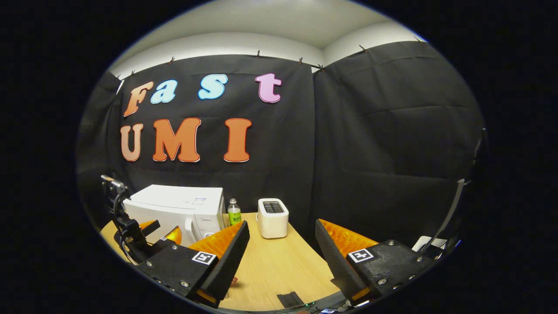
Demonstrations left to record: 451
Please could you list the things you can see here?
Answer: I can see a white microwave, a bottle, a white toaster, a wooden table, black curtains, colourful letters and two gripper fingers.
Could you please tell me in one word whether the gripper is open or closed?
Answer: Open
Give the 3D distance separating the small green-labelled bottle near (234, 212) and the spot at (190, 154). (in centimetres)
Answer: Roughly 51.3cm
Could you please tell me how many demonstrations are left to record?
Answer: There are 451 demonstrations left to record.
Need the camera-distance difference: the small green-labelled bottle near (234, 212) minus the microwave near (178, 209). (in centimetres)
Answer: Roughly 22.9cm
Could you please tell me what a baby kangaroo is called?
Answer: A joey
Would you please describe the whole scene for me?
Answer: A wide fisheye view shows a wooden table in front of black curtains, with colourful letters spelling "Fast UMI" hanging on the left. On the table are a white microwave, a small bottle and a white toaster. Two gripper fingers with orange inner surfaces and black-and-white markers reach in from the bottom of the view.
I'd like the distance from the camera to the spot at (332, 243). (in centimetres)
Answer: Roughly 9.2cm
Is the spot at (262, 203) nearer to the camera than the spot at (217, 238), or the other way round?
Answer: The spot at (217, 238)
